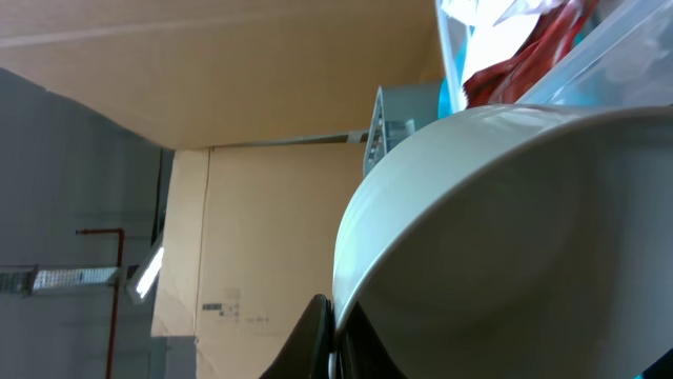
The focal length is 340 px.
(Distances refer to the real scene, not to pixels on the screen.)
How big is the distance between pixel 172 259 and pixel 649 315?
1.255 m

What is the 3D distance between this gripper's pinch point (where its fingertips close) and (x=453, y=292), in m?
0.076

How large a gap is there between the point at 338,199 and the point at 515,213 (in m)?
1.078

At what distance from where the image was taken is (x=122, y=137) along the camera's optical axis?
2.991m

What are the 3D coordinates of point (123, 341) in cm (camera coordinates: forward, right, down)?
(286.2, -177.7, 129.7)

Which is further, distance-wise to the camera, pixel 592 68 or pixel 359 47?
pixel 359 47

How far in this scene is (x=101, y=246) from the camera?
2.807m

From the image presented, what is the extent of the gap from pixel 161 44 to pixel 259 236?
73.0 centimetres

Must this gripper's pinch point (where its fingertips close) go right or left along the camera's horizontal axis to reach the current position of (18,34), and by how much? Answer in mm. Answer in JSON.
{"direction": "left", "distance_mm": 489}

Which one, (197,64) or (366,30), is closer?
(366,30)

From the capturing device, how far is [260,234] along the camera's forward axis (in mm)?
1184

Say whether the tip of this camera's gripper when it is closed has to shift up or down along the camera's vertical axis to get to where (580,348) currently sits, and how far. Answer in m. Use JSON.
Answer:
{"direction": "down", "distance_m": 0.027}

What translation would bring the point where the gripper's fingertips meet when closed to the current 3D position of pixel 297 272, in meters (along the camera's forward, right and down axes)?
(1.057, -0.124, 0.248)

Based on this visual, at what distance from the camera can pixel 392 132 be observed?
1.807 ft

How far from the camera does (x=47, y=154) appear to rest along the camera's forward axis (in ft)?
9.426

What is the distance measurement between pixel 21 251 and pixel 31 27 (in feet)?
10.090

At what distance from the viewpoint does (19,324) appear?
104.92 inches

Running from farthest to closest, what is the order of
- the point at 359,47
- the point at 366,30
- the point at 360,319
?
1. the point at 359,47
2. the point at 366,30
3. the point at 360,319

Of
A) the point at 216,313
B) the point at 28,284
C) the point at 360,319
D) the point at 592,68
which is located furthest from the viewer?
the point at 28,284

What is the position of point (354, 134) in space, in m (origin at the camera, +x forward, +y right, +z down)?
(1.269, 0.078, -0.199)

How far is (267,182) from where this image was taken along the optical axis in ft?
4.031

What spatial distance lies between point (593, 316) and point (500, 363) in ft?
0.132

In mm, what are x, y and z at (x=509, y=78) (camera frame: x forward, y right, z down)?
(186, 96, -60)

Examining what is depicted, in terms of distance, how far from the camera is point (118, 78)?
2.189 ft

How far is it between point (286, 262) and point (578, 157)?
1104 mm

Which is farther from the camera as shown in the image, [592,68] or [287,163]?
[287,163]

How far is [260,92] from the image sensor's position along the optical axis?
2.536 ft
